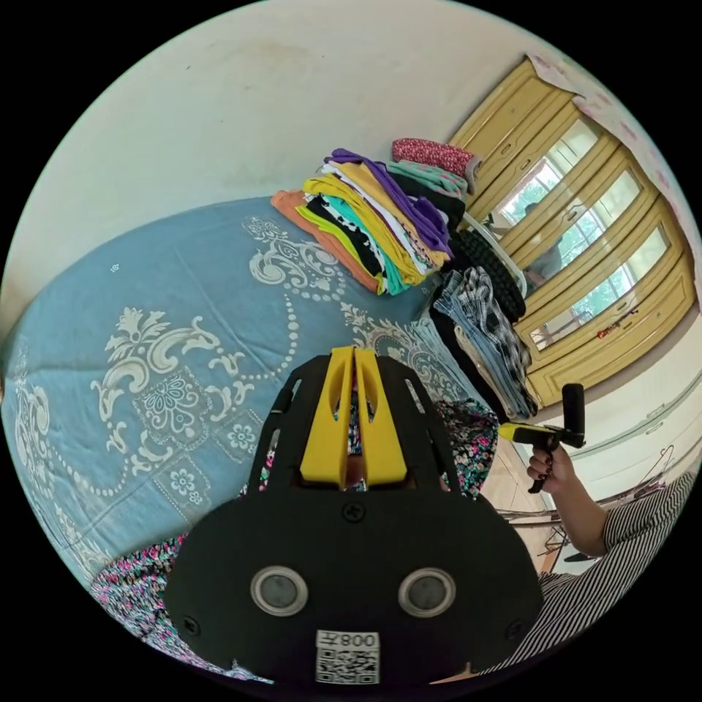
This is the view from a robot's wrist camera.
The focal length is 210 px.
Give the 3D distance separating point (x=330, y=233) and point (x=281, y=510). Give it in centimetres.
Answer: ~58.9 centimetres
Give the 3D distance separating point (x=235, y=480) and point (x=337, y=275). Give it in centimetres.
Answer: ~49.9 centimetres
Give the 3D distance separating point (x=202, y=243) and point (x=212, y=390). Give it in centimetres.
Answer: ~36.2 centimetres
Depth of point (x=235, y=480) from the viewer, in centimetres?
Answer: About 23.8 centimetres.
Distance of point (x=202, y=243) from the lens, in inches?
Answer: 14.4 inches.
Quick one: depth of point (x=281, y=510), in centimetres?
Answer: Somewhere near 4.6 centimetres.
